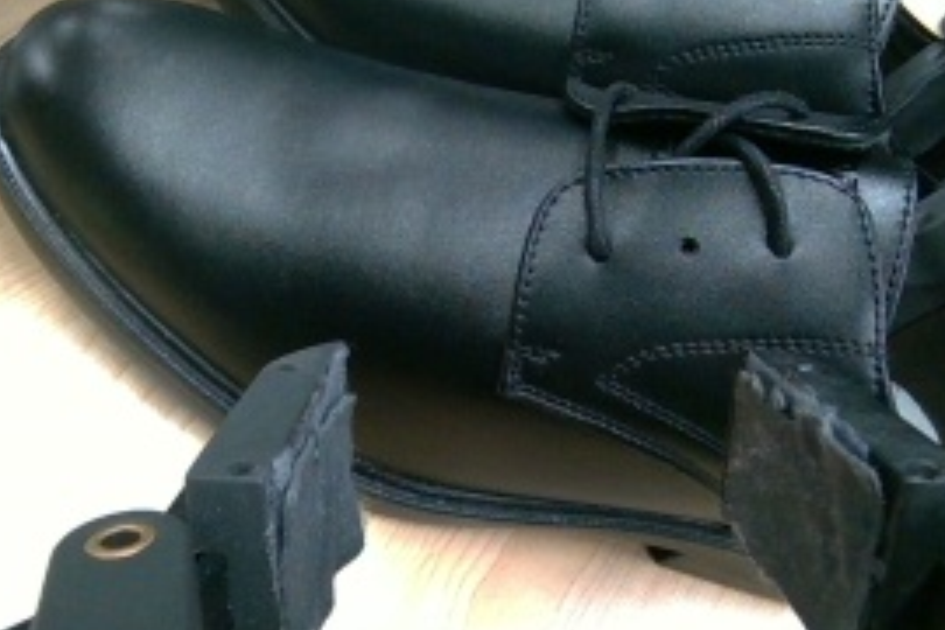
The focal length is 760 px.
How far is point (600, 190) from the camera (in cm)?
15.6
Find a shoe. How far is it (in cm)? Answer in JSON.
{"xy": [281, 194], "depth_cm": 16.1}
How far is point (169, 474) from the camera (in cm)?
18.1
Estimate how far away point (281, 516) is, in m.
0.076
